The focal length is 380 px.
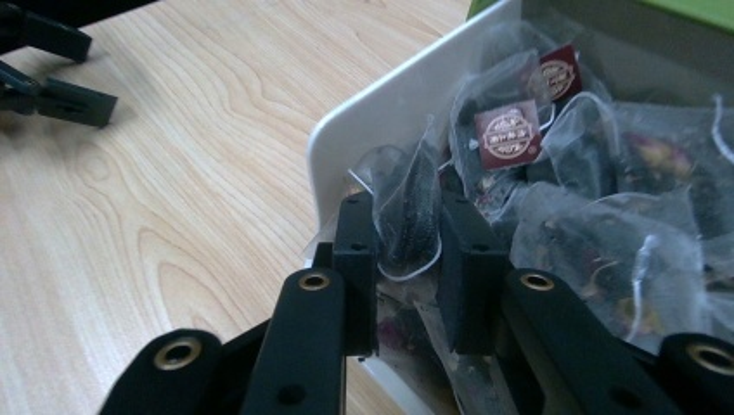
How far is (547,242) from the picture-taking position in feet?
0.255

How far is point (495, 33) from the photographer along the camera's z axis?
13.2 centimetres

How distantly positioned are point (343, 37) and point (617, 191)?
0.907ft

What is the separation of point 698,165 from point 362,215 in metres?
0.091

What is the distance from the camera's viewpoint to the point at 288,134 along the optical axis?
25.8cm

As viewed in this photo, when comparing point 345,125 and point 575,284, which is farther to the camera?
point 345,125

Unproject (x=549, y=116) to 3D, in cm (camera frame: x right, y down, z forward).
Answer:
(6.2, -3.1, 12.7)

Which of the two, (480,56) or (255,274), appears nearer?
(480,56)

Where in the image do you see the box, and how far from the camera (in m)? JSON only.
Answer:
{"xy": [381, 111], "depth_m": 0.115}

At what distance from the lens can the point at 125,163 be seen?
244 millimetres

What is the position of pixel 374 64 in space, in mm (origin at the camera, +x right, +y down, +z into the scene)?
(7, -115, 305)

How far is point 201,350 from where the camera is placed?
58 mm

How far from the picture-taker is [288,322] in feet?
0.198

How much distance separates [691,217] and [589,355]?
0.069 metres

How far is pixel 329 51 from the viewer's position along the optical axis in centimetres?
31.6

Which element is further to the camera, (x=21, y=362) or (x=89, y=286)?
(x=89, y=286)

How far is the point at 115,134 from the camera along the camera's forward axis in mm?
261

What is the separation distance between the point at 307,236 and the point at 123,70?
0.230 m
